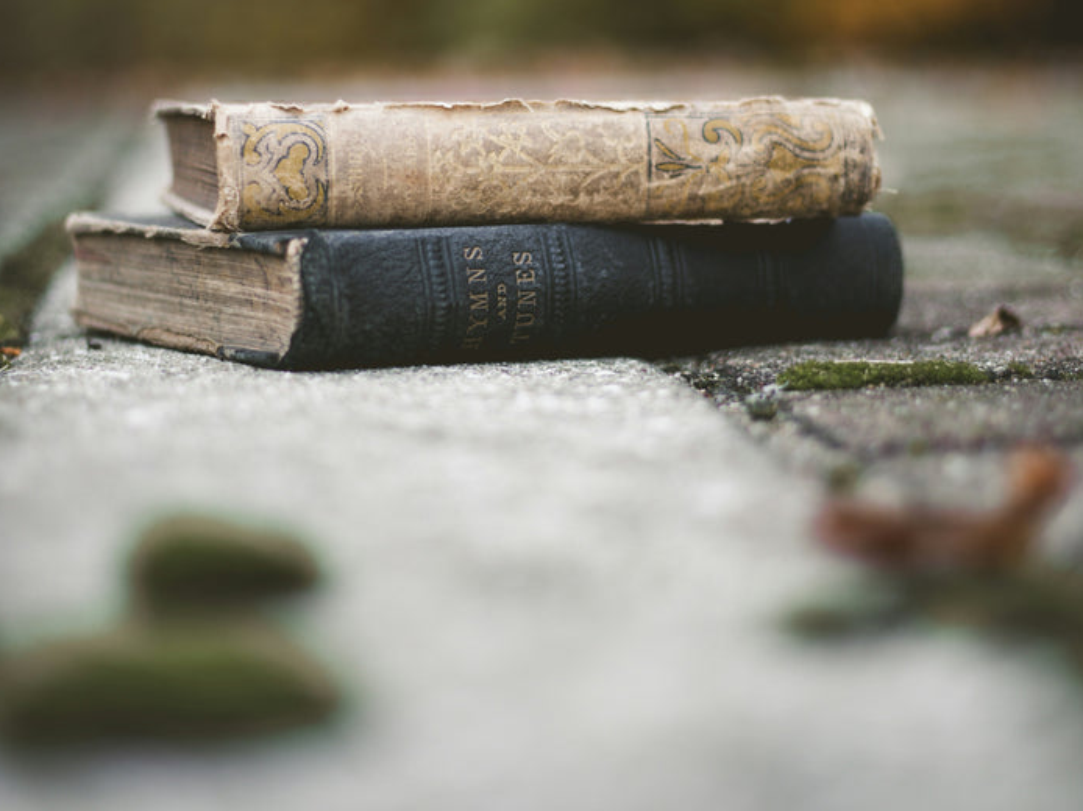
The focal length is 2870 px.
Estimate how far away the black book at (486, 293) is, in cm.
81.6
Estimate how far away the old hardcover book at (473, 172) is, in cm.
81.8
